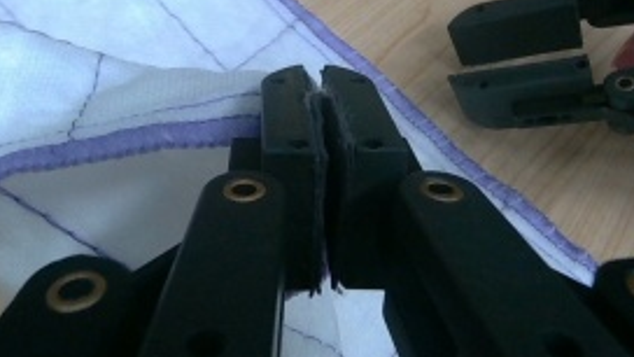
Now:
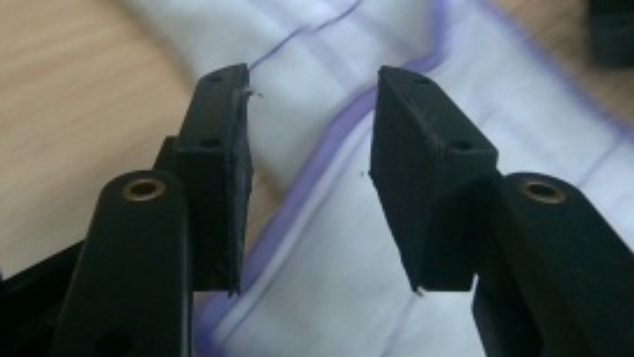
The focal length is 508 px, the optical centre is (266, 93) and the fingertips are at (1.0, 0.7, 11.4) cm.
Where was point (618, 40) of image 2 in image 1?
[488, 101]
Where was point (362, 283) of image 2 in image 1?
out of view
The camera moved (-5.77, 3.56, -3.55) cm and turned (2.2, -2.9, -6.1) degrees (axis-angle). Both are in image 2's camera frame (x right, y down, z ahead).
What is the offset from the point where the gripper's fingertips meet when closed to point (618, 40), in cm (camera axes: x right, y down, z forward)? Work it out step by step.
In image 1: (488, 101)
Lens distortion: small
With the camera's turn undone = (488, 101) rotated by (-2.2, 2.9, 6.1) degrees = (517, 146)
Shift in y = 146 - 40 = 106 px
Pixels from centre = 146 - 93 = 53 px
Depth = (focal length × move down - pixels from centre × move ahead) / shift = (508 × 3.56 - 53 × (-3.55)) / 106 = (1808.48 - (-188.15)) / 106 = 1996.63 / 106 = 18.8 cm
Right of the camera ≈ 13.2 cm
Down from the camera ≈ -2.0 cm
From the fingertips = (right, down, depth) - fingertips = (13.2, -2.0, 18.8) - (1.0, 0.7, 11.4) = (12.2, -2.7, 7.4) cm
Would closing now pinch that exact spot? no
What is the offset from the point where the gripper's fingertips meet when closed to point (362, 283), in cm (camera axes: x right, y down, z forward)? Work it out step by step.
In image 1: out of view, so can't triangulate
Estimated depth ≈ 15.3 cm
Right of the camera = (x - centre x) × depth / focal length = (362 - 266) × 15.3 / 508 = 2.9 cm
Down from the camera = (y - centre y) × depth / focal length = (283 - 93) × 15.3 / 508 = 5.7 cm
From the fingertips = (right, down, depth) - fingertips = (2.9, 5.7, 15.3) - (1.0, 0.7, 11.4) = (1.9, 5.0, 3.9) cm
Would closing now pinch that exact spot? no
